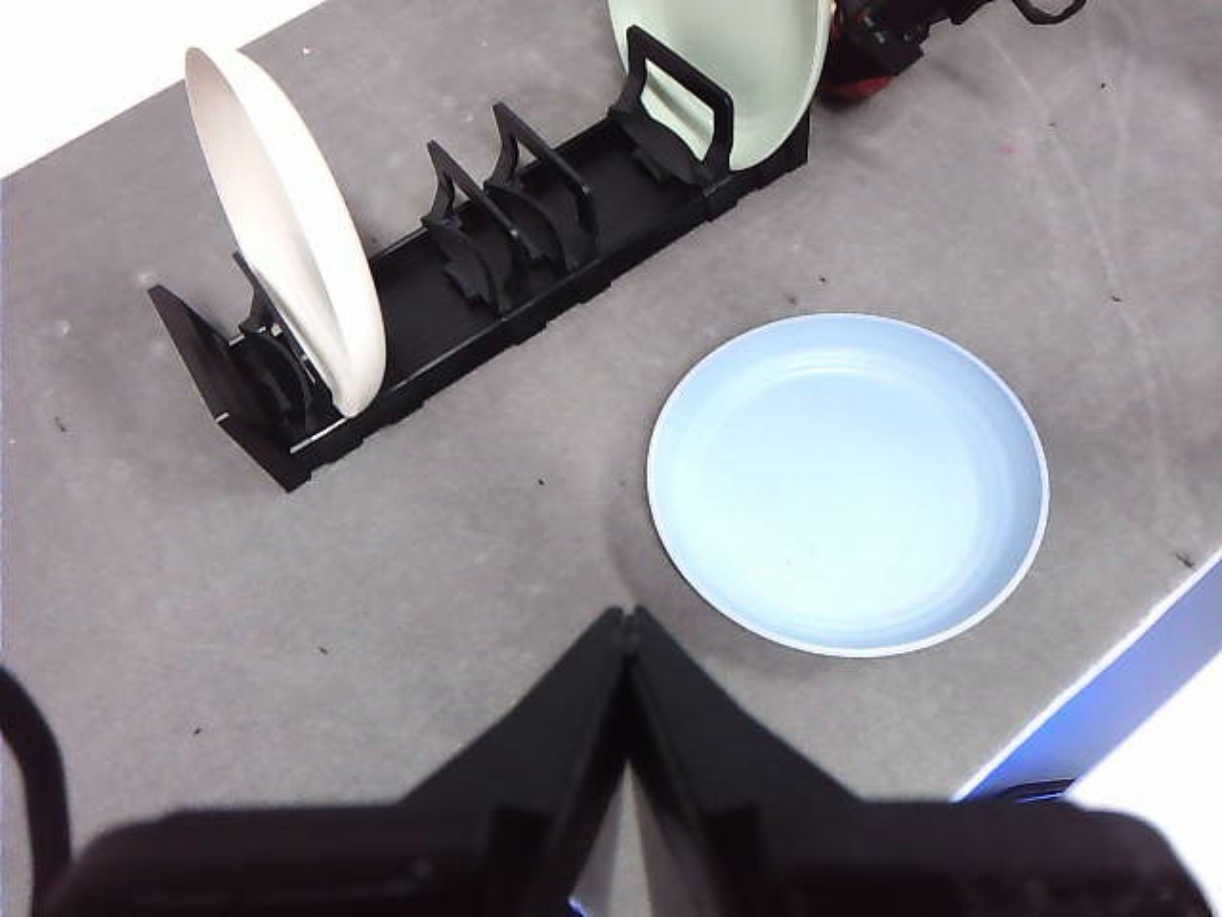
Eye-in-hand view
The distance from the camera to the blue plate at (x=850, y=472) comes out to 0.47 m.
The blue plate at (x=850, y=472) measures 0.20 m across.
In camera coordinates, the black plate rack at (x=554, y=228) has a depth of 0.55 m.
